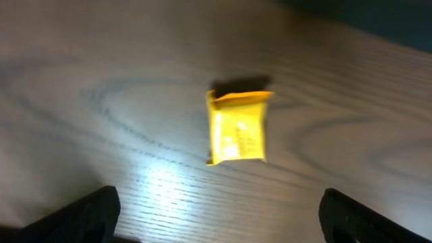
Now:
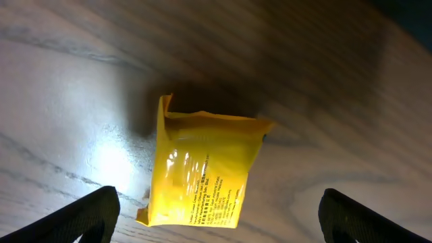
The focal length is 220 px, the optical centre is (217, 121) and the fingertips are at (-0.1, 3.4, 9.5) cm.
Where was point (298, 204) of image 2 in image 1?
[304, 145]
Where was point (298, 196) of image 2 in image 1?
[303, 140]
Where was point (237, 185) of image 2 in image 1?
[256, 129]
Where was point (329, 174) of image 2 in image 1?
[320, 121]
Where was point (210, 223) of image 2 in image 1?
[247, 154]
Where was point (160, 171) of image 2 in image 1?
[214, 129]
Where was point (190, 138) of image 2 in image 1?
[226, 108]
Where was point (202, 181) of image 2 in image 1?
[237, 130]
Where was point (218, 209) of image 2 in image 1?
[249, 145]
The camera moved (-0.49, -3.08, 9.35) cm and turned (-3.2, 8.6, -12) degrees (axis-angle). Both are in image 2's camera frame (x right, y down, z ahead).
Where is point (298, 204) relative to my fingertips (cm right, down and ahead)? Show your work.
In image 1: (304, 145)
Lens distortion: small
Without the rotation = (304, 145) rotated by (3.2, -8.6, 12) degrees = (262, 145)
Shift in y = 145 − 204 = -59 px
Pixels from centre = 145 − 121 = 24 px
Depth = (focal length × move down − pixels from centre × move ahead) ÷ shift = (220 × (-3.08) − 24 × 9.35) ÷ (-59) = (-677.6 − 224.4) ÷ (-59) = -902 ÷ (-59) = 15.3 cm
Right of the camera = (x − centre x) × depth ÷ focal length = (298 − 217) × 15.3 ÷ 220 = 5.6 cm
Down from the camera = (y − centre y) × depth ÷ focal length = (204 − 121) × 15.3 ÷ 220 = 5.8 cm
From the fingertips = (right, down, depth) − fingertips = (5.6, 5.8, 15.3) − (-0.1, 3.4, 9.5) = (5.7, 2.4, 5.8) cm
Between the fingers? no
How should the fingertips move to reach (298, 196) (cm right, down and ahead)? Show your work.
In image 1: (303, 140)
Lens distortion: small
Without the rotation = (303, 140) rotated by (3.2, -8.6, 12) degrees = (262, 140)
Shift in y = 140 − 196 = -56 px
Pixels from centre = 140 − 121 = 19 px
Depth = (focal length × move down − pixels from centre × move ahead) ÷ shift = (220 × (-3.08) − 19 × 9.35) ÷ (-56) = (-677.6 − 177.65) ÷ (-56) = -855.25 ÷ (-56) = 15.3 cm
Right of the camera = (x − centre x) × depth ÷ focal length = (298 − 217) × 15.3 ÷ 220 = 5.6 cm
Down from the camera = (y − centre y) × depth ÷ focal length = (196 − 121) × 15.3 ÷ 220 = 5.2 cm
From the fingertips = (right, down, depth) − fingertips = (5.6, 5.2, 15.3) − (-0.1, 3.4, 9.5) = (5.7, 1.8, 5.8) cm
Between the fingers? no
